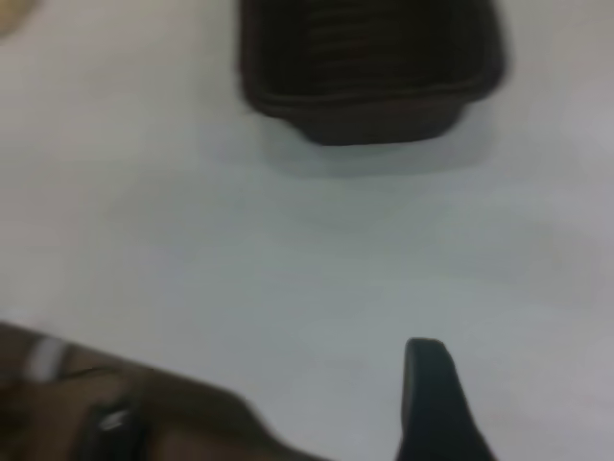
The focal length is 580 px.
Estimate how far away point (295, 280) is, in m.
0.466
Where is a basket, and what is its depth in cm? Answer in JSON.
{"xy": [369, 68], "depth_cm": 53.3}
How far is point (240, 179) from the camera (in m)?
0.509
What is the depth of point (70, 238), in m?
0.505
